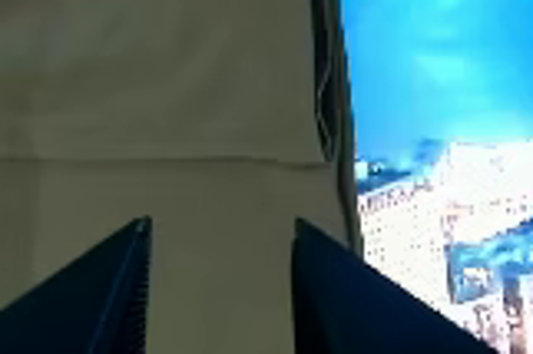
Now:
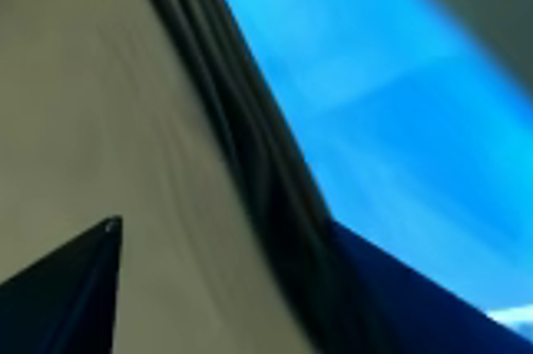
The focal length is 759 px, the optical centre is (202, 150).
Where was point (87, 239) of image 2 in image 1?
on the gripper
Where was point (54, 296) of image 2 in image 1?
on the gripper
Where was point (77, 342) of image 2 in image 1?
on the gripper
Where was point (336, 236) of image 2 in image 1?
on the gripper
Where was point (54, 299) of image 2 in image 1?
on the gripper
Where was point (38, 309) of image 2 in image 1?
on the gripper
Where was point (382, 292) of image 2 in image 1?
on the gripper
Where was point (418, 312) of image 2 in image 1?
on the gripper
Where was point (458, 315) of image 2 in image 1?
on the gripper
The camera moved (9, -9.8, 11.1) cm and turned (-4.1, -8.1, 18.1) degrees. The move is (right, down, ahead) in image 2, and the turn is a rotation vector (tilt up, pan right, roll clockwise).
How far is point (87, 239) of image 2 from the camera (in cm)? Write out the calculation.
In image 1: it moves with the camera, so can't triangulate
Depth ~ 15.2 cm
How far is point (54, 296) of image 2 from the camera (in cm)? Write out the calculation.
In image 1: it moves with the camera, so can't triangulate
Depth ~ 12.5 cm
